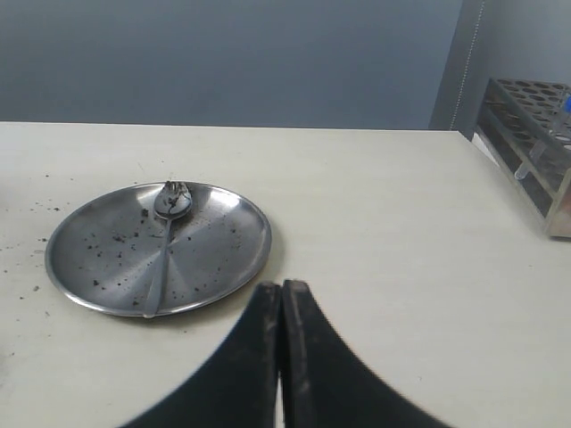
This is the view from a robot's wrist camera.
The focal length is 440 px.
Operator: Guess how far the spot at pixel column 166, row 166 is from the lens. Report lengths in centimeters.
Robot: 56.6
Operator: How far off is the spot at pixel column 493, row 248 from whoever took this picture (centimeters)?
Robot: 46.5
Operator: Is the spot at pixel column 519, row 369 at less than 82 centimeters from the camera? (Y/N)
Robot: Y
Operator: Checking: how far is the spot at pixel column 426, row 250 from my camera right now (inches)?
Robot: 17.9
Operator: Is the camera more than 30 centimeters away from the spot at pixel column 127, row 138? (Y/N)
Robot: Y
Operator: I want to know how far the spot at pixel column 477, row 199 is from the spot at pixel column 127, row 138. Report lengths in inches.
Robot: 18.7
